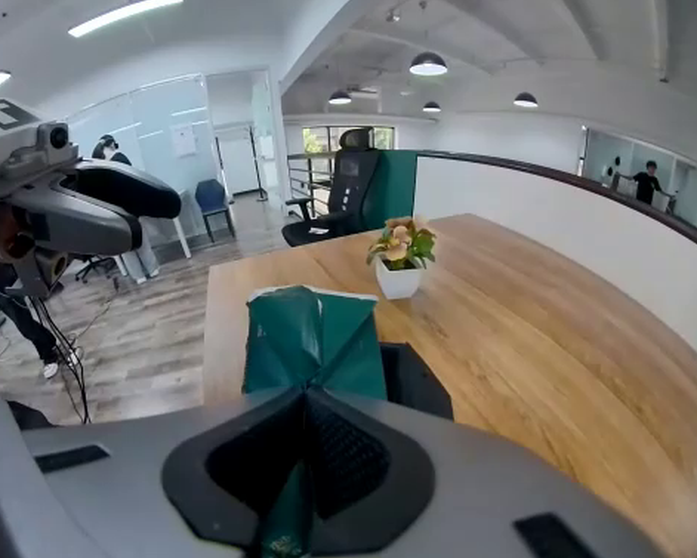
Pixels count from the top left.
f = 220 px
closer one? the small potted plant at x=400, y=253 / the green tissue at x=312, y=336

green tissue

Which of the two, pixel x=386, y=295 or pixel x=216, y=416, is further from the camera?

pixel x=386, y=295

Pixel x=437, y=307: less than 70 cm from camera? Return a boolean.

True

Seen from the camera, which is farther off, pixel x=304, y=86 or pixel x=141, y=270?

pixel x=304, y=86

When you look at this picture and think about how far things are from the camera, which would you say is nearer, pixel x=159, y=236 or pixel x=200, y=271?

pixel x=200, y=271

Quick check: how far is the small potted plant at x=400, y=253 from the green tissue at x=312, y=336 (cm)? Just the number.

27.4

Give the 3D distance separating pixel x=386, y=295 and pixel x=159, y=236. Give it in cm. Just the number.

367.7

